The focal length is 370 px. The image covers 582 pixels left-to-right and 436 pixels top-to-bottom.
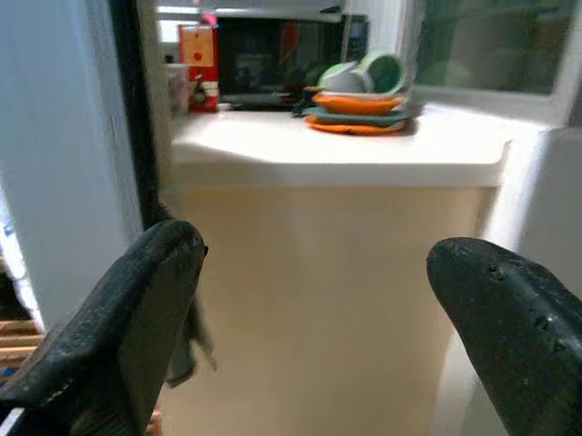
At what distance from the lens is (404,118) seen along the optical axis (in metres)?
0.786

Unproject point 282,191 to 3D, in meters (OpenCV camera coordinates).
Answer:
(-0.012, -0.031, 0.492)

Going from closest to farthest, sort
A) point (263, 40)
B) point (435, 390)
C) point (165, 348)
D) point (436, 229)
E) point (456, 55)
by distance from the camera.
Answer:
point (165, 348) → point (436, 229) → point (435, 390) → point (456, 55) → point (263, 40)

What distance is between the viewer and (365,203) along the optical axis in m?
0.515

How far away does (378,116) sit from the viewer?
75.9 centimetres

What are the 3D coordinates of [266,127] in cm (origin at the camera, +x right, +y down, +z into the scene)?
(-5.1, -18.1, 77.0)

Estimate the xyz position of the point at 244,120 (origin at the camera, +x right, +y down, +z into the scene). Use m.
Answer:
(-0.104, -0.208, 0.816)

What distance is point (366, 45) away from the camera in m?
0.945

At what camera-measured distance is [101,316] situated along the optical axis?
61 millimetres

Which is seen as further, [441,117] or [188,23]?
[188,23]

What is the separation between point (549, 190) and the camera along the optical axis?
45.4 centimetres

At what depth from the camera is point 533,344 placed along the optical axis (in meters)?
0.064

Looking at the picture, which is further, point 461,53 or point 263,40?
point 263,40

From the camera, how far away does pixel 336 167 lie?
0.480m

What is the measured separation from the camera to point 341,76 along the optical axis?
2.525ft

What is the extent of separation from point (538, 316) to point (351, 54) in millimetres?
1003

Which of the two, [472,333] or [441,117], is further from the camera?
[441,117]

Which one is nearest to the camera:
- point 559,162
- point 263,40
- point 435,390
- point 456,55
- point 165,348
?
point 165,348

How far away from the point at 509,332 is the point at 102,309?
7.4 cm

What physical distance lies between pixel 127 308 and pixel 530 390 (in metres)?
0.072

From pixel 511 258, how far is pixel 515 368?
22mm

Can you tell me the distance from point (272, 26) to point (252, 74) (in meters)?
0.135
